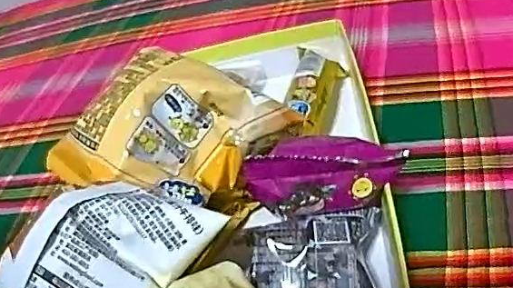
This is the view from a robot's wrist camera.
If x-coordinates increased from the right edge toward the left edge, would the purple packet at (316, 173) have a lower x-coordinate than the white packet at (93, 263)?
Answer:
Yes.
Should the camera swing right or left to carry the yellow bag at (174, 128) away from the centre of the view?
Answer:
Right.
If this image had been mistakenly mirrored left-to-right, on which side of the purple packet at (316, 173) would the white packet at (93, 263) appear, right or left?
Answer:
Right.
